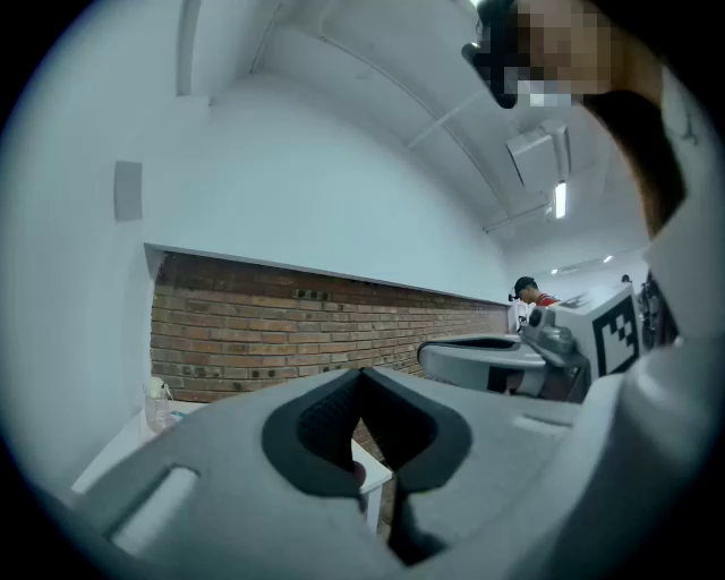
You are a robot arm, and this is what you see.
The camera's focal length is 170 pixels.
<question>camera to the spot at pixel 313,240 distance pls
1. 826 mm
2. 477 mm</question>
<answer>1.</answer>
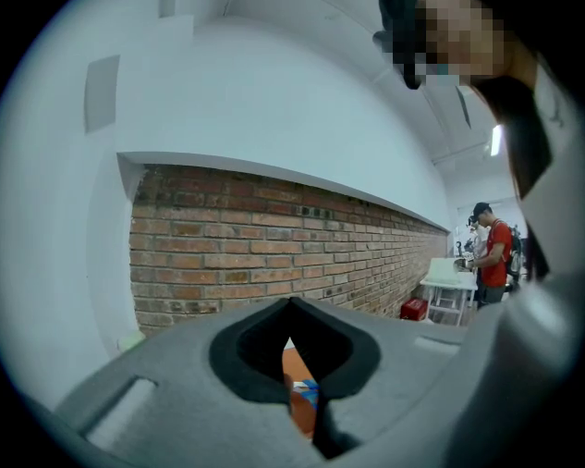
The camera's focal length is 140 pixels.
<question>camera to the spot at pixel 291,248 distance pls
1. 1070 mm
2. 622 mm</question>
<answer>2.</answer>
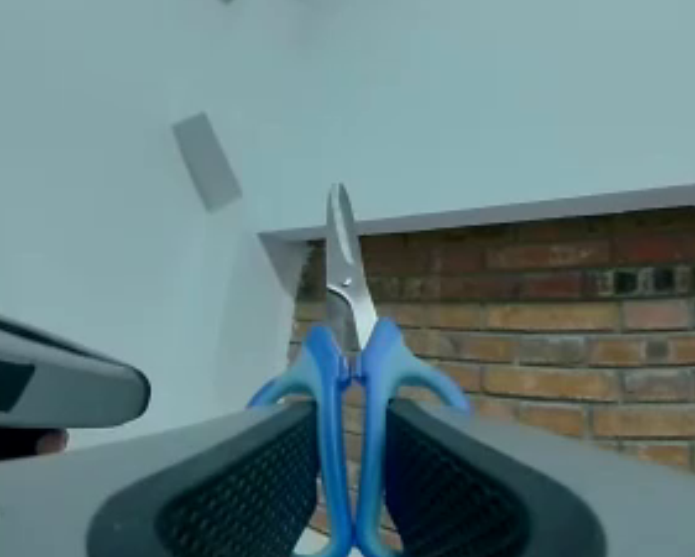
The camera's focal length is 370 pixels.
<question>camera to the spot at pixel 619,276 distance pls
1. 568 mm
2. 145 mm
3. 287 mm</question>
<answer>1.</answer>
